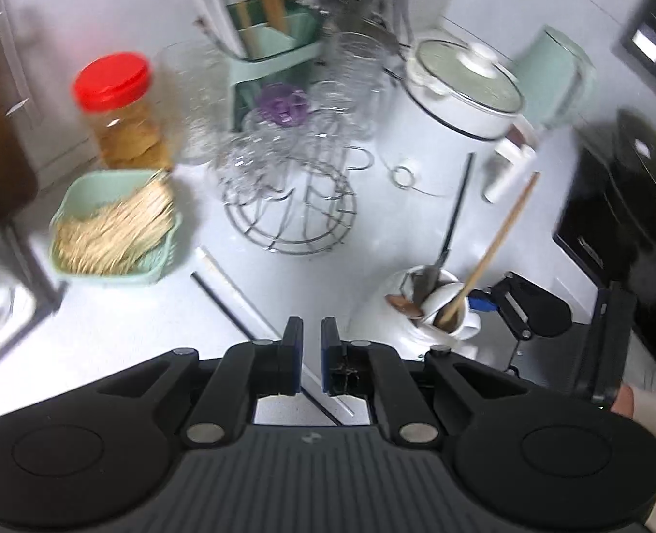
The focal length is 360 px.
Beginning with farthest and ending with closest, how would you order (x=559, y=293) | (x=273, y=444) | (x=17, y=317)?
1. (x=559, y=293)
2. (x=17, y=317)
3. (x=273, y=444)

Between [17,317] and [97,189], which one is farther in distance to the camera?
[97,189]

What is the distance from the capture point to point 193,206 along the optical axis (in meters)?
0.432

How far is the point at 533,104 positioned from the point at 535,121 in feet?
0.132

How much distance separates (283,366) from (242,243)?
33.8 cm

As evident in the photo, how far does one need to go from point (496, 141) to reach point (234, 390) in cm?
47.0

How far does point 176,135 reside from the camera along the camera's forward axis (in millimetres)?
415

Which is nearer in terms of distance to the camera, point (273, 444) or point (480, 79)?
point (273, 444)

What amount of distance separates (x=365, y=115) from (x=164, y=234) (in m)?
0.299

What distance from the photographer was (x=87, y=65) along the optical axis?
308 millimetres

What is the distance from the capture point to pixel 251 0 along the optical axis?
15.57 inches

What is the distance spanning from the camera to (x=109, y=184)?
0.359 m

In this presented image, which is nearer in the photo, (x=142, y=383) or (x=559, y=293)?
(x=142, y=383)

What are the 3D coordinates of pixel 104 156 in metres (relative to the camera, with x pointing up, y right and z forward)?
(0.124, -0.257, 0.347)

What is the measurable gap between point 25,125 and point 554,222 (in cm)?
80.9

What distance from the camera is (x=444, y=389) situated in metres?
0.081

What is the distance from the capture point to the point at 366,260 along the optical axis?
451 millimetres

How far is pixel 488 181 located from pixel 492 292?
13.20 inches

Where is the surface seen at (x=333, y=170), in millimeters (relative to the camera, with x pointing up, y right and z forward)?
(136, 9, 505)

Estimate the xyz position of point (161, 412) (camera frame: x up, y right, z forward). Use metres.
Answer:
(-0.031, -0.034, 0.066)

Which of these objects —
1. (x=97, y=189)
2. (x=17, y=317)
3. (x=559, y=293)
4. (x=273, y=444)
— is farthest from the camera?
(x=559, y=293)

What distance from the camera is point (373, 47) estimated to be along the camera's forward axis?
0.431 meters

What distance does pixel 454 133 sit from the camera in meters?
0.413
